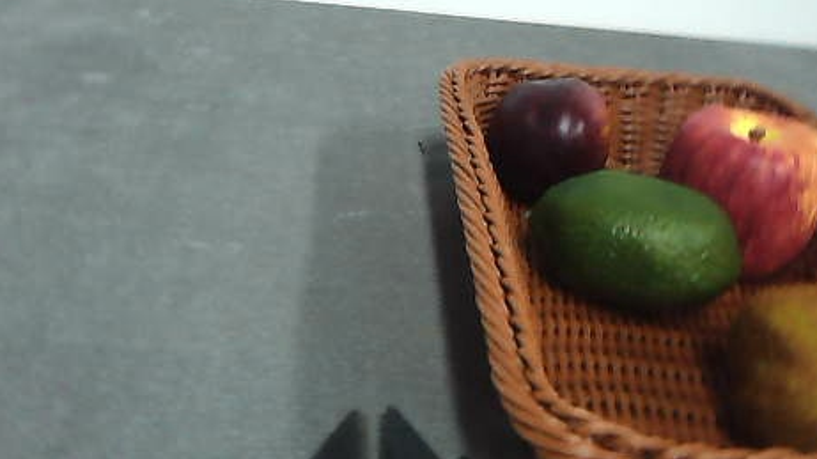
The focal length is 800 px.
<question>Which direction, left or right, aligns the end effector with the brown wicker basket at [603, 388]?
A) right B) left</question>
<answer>A</answer>
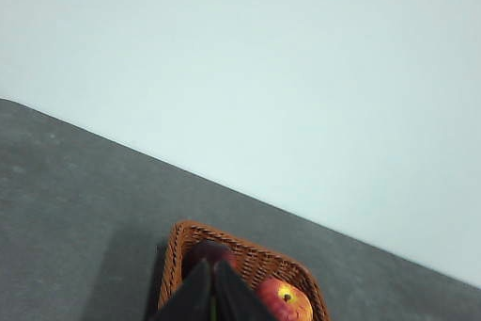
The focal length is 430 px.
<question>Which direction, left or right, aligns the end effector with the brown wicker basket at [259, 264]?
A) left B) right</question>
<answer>B</answer>
